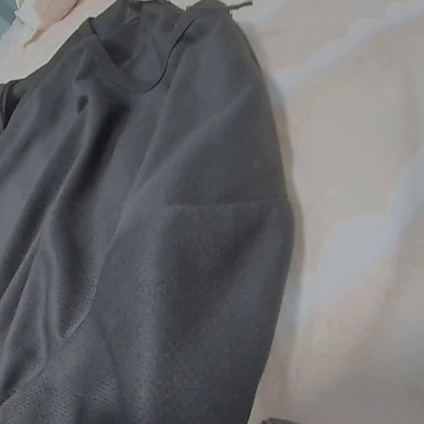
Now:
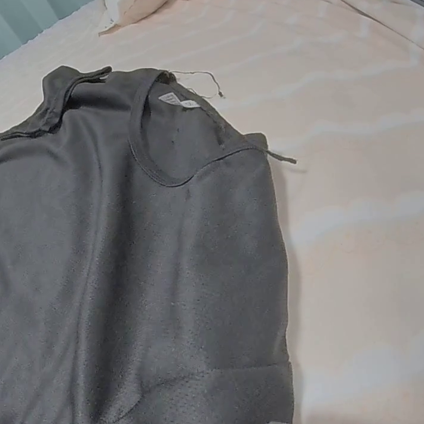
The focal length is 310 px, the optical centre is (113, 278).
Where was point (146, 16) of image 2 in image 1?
[68, 11]
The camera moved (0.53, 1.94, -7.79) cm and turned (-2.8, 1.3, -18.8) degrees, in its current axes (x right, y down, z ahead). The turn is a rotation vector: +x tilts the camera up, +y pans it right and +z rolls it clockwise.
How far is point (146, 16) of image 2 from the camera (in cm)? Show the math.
Match in image 1: (68, 11)
Lens distortion: too large to triangulate
Depth by eye ≈ 47.4 cm
